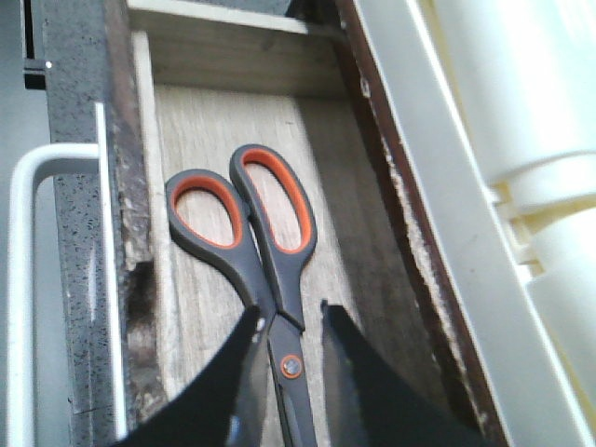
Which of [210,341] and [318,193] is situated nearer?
[210,341]

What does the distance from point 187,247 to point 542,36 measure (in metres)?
0.161

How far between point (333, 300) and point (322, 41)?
0.431 feet

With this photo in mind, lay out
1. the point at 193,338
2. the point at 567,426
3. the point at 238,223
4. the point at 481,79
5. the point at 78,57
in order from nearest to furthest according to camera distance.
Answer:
the point at 567,426
the point at 481,79
the point at 193,338
the point at 238,223
the point at 78,57

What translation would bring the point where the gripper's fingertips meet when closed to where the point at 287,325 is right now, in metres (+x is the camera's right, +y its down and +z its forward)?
(-0.007, 0.020, 0.094)

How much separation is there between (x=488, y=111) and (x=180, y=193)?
14.4 cm

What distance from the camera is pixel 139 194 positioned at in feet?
0.490

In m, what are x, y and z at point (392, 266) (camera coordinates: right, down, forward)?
(0.050, 0.029, 0.253)

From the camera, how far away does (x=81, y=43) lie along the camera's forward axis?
38.7cm

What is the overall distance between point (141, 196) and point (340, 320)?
83mm

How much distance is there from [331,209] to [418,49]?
113mm

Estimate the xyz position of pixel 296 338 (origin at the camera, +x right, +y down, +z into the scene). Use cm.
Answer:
(-0.2, 5.7, 21.0)

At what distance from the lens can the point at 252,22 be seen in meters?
0.215

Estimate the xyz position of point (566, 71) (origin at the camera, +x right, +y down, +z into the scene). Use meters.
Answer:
(0.075, -0.040, 0.130)

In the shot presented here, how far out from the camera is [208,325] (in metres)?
0.206

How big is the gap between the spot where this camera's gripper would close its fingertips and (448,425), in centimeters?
5.6

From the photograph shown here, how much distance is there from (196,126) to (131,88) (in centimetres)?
7.9

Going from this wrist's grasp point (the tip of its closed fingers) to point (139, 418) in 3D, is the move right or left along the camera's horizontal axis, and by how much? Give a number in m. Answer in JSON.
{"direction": "left", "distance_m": 0.047}

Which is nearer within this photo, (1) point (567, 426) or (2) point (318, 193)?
(1) point (567, 426)

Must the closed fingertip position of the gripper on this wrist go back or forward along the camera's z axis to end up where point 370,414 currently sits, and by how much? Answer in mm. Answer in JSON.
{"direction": "back", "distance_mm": 49}

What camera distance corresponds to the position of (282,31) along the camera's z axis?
0.724 feet

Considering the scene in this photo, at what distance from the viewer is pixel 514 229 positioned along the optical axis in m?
0.133

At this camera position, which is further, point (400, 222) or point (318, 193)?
point (318, 193)

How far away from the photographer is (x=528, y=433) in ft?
0.424

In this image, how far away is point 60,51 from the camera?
1.235 ft

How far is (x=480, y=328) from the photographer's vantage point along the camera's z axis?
0.141m

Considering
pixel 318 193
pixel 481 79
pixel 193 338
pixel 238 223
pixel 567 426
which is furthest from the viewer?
pixel 318 193
